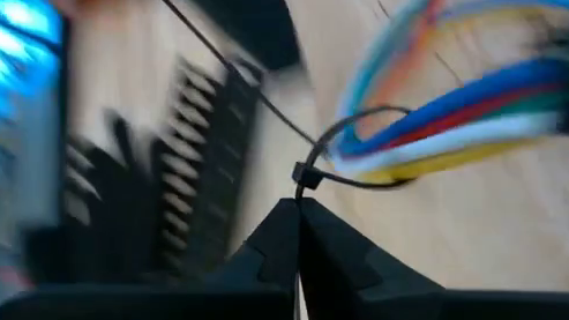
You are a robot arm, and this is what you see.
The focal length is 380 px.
which one closer to camera, the surface at (347, 268) or the surface at (53, 56)?
Options: the surface at (53, 56) | the surface at (347, 268)
=> the surface at (347, 268)
What's the camera depth reading for the surface at (224, 211)?
Options: 10 centimeters | 45 centimeters | 16 centimeters | 27 centimeters
=> 27 centimeters
Which of these is closer to the viewer: the surface at (351, 211) or the surface at (538, 222)?
Options: the surface at (351, 211) | the surface at (538, 222)
=> the surface at (538, 222)
Estimate how far from the lens the surface at (135, 12) is.
Options: 24 centimeters | 41 centimeters | 71 centimeters | 14 centimeters
=> 41 centimeters
Could you estimate how far the surface at (64, 60) is from the camera?
Options: 95 centimeters | 48 centimeters
=> 48 centimeters
What's the length of the vector from the surface at (64, 60) to the surface at (351, 211)?
Options: 46 centimeters | 83 centimeters
=> 46 centimeters
The surface at (224, 211) from the surface at (538, 222), distance?
Options: 38 centimeters | 19 centimeters
=> 19 centimeters
